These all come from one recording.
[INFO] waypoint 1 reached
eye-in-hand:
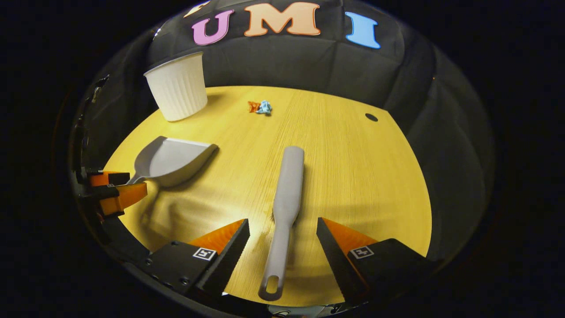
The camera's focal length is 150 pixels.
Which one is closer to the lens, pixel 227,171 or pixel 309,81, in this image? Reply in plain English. It looks like pixel 227,171 is nearer.
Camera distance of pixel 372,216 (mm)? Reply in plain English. I'd say 197 mm.
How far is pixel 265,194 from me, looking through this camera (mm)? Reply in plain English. I'd say 221 mm.
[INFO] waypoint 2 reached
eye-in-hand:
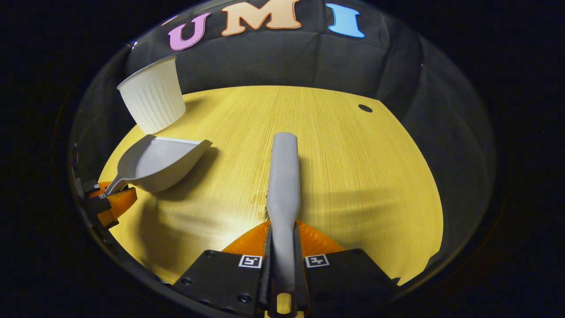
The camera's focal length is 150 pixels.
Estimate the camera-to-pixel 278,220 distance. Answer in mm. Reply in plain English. That's 111 mm.
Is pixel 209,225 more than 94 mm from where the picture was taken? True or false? True
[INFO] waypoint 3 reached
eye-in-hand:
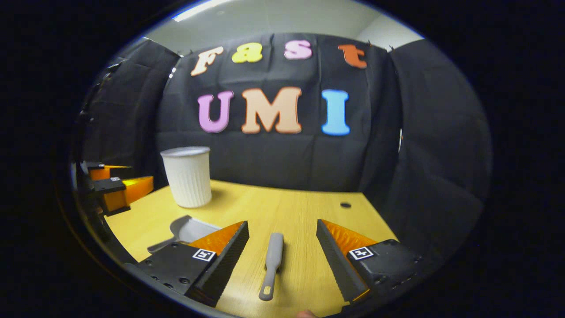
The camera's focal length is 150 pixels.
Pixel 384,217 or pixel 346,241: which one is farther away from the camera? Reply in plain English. The farther one is pixel 384,217.
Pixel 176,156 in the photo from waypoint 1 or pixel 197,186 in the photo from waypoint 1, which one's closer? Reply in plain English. That's pixel 197,186 in the photo from waypoint 1.
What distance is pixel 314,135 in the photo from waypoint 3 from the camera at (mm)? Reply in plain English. Maybe 575 mm.
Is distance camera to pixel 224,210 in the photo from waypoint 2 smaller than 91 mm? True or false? False
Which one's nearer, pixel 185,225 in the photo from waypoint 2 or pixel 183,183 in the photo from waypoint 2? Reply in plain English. Closer: pixel 185,225 in the photo from waypoint 2
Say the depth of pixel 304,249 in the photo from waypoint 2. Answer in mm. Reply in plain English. That's 86 mm.
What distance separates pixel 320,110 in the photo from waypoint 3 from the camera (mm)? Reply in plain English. That's 541 mm.
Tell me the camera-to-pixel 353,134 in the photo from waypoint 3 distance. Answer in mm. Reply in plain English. About 546 mm.
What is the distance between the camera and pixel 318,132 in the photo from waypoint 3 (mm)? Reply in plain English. 570 mm, roughly.
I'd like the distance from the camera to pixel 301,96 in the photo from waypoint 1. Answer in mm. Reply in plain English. Depth: 485 mm.
